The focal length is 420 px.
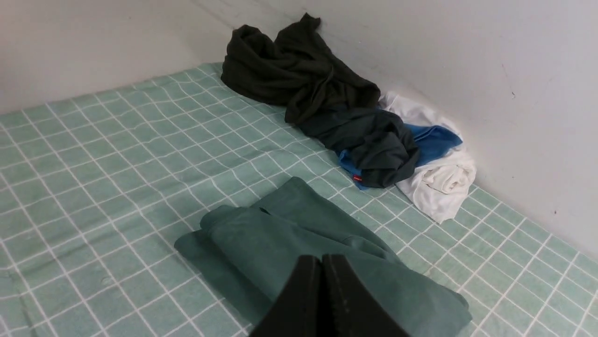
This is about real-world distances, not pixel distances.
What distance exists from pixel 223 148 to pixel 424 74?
0.402m

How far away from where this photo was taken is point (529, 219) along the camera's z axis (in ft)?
2.485

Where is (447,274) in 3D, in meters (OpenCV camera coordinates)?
(0.203, 0.143, 0.619)

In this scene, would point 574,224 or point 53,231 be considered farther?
point 574,224

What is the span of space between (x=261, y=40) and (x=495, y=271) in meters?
0.628

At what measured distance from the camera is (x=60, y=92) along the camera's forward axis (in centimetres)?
81.5

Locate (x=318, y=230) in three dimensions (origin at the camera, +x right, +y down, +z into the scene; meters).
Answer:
(0.017, 0.081, 0.630)

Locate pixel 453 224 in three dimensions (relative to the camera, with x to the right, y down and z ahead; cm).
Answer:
(24.3, 8.0, 70.8)

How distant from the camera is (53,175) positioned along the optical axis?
0.639m

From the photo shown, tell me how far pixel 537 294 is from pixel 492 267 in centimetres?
7.0

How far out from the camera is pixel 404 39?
80.5 centimetres

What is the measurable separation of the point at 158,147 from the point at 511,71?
59.9 centimetres

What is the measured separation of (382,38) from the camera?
2.751 ft

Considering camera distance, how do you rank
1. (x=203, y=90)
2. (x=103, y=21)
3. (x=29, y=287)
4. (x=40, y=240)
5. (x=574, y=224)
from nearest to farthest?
(x=29, y=287) → (x=40, y=240) → (x=574, y=224) → (x=203, y=90) → (x=103, y=21)

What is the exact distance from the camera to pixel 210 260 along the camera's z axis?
537 millimetres

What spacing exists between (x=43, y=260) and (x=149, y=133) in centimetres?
29.5

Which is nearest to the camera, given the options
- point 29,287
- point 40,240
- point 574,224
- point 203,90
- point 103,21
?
point 29,287

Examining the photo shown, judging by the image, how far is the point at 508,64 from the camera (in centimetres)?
68.3

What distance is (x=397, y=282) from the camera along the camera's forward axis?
0.513 meters

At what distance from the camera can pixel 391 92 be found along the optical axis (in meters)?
0.857

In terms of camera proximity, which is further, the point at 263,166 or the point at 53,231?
the point at 263,166

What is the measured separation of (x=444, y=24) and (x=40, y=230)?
69.7 cm

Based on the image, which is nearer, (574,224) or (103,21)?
(574,224)
